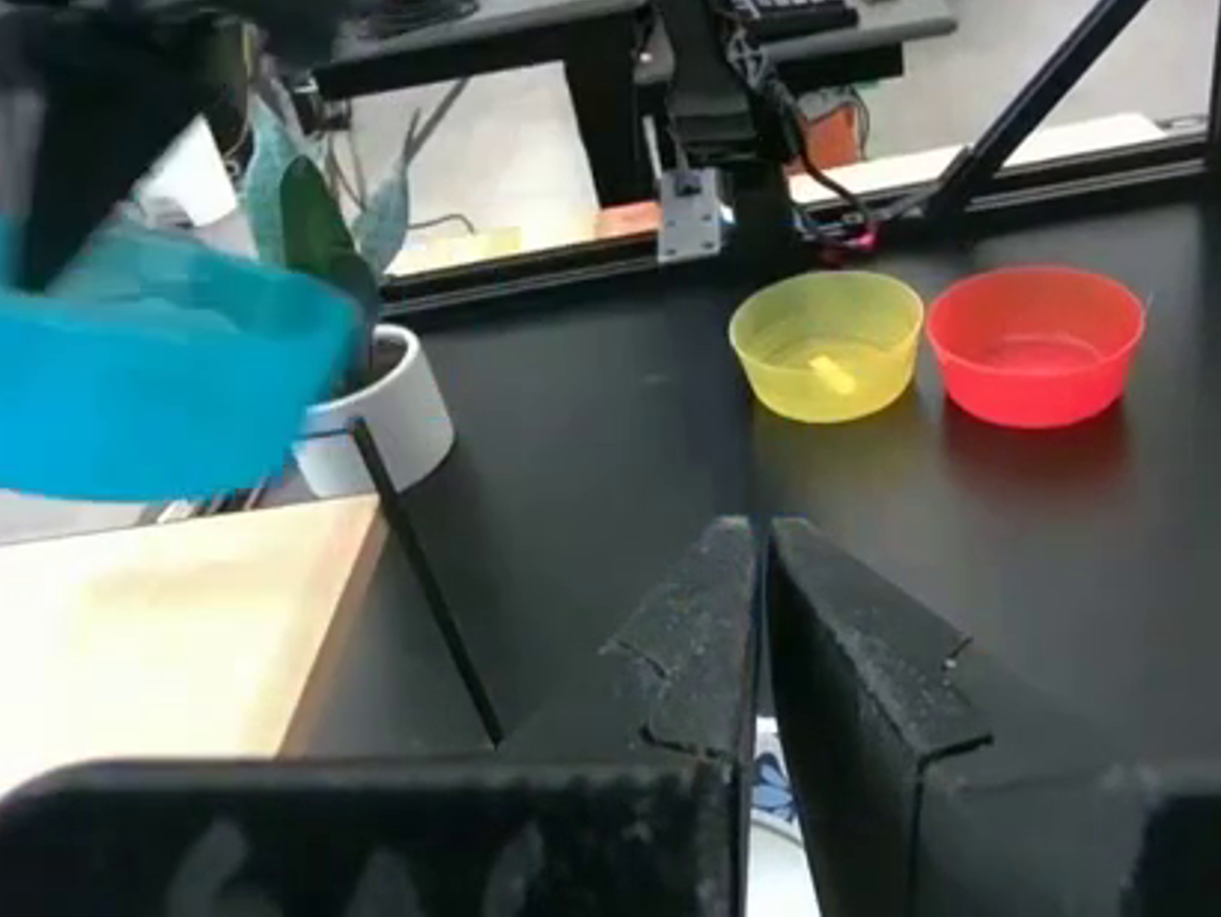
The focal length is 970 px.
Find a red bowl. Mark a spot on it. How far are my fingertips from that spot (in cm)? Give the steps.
Where the fingertips would meet: at (762, 559), depth: about 11.0 cm
Red bowl: at (1037, 326), depth: about 60.1 cm
Forward = object depth - fingertip depth = 60.1 - 11.0 = 49.1 cm
Right of the fingertips: about 21.8 cm
Down from the fingertips: about -6.0 cm
Total distance = sqrt(forward^2 + right^2 + down^2) = sqrt(49.1^2 + 21.8^2 + (-6.0)^2) = 54.1 cm
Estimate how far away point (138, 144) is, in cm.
27.7
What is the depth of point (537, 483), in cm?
59.3
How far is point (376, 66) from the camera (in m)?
1.123
